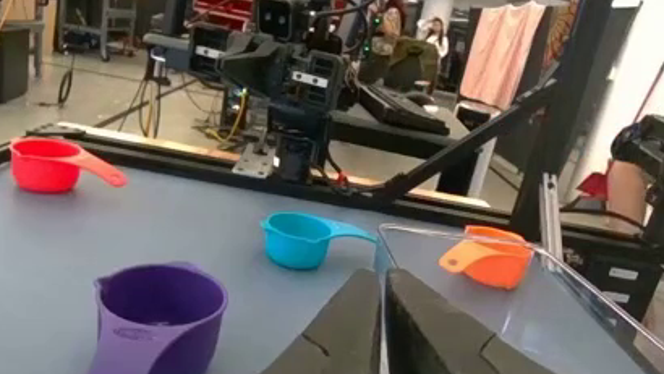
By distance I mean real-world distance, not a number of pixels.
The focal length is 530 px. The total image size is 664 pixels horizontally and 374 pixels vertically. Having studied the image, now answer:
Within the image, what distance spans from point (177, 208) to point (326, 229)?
0.20 metres

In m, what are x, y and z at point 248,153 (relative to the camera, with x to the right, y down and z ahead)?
(-0.134, -0.054, 0.843)

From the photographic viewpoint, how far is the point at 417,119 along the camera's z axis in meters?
1.17

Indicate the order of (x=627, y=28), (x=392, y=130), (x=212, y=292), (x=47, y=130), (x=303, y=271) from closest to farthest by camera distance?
(x=212, y=292) → (x=303, y=271) → (x=47, y=130) → (x=392, y=130) → (x=627, y=28)

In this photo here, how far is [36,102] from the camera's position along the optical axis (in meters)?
4.24

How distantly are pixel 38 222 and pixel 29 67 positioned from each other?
4797 millimetres

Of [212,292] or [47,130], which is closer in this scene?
[212,292]

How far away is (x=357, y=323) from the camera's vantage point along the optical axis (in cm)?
7.8

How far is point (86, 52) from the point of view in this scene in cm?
537.5

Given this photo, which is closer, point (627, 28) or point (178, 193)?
point (178, 193)

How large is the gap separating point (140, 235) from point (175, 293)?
16.7 centimetres

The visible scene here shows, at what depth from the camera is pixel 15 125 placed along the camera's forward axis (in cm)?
363.5

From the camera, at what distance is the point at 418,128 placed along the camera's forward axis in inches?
46.29

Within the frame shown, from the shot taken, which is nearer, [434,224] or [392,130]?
[434,224]

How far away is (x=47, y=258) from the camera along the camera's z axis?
47.0cm

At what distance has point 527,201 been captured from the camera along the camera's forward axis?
78.5cm

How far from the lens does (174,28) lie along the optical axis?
1.21 m

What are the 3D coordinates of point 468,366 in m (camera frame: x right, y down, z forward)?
(0.017, 0.022, 0.065)

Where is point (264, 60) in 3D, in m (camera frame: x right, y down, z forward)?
(-0.072, -0.135, 0.567)

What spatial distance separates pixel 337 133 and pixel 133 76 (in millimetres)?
4618

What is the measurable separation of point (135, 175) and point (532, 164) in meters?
0.57

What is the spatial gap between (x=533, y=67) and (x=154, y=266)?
5.28 metres

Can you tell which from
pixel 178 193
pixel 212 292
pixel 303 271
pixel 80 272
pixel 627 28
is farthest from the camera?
pixel 627 28
